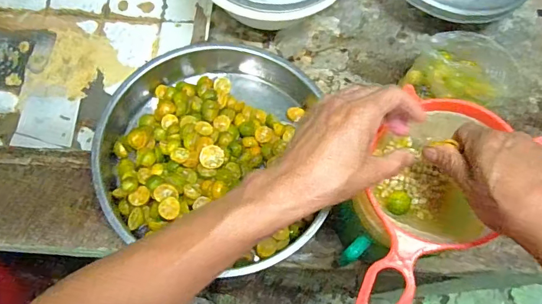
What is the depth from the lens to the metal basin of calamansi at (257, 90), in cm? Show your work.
Edges: (101, 209), (329, 209)
Real size across the line of sight ≈ 31.4 cm
Apparent size = 329 − 101 = 228 px
Focal length ≈ 430 px
Distance = focal length × real size / apparent size = 430 × 31.4 / 228 = 59.2 cm
